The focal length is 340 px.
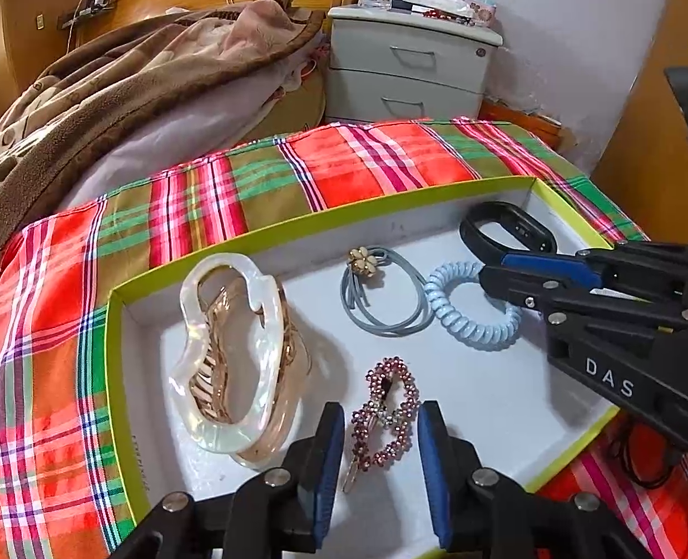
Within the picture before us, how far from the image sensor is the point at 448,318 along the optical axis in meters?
0.160

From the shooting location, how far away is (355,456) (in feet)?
0.396

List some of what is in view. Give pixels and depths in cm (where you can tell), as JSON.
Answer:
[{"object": "grey hair tie", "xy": [385, 303]}, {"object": "beaded hair clip", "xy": [385, 414], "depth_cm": 13.3}, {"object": "light blue coil tie", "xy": [468, 308]}, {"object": "shallow green-rimmed tray", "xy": [123, 386], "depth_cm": 11.9}, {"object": "black band", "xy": [511, 226]}, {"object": "plaid cloth", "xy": [51, 331]}]

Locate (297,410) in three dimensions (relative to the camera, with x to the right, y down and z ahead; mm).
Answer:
(-21, 55, 137)

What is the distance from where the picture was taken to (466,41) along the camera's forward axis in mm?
618

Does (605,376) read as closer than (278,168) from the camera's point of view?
Yes

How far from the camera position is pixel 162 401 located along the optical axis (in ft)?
0.447

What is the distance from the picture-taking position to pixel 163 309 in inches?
6.21

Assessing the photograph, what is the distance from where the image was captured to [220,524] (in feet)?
0.206

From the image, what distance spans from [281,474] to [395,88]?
2.853 ft

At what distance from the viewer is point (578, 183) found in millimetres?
283

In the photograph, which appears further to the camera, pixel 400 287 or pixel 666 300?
pixel 400 287

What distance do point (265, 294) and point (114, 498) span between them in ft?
0.390

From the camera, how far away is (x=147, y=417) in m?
0.126

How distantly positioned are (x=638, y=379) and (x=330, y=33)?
35.24 inches

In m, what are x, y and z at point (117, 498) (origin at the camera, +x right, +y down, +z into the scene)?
(-0.106, 0.092, 0.105)

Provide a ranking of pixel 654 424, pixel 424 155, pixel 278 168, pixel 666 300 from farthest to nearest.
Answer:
pixel 424 155
pixel 278 168
pixel 666 300
pixel 654 424

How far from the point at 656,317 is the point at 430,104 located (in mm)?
830
